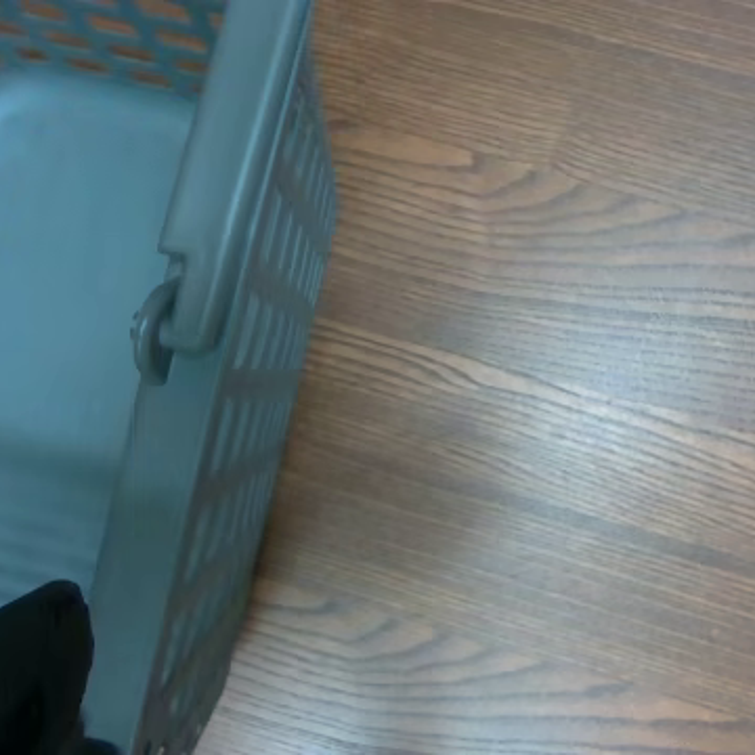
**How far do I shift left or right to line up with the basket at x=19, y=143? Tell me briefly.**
25.7 centimetres to the left, approximately.

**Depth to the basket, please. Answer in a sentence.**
The camera is 41.8 centimetres from the basket.

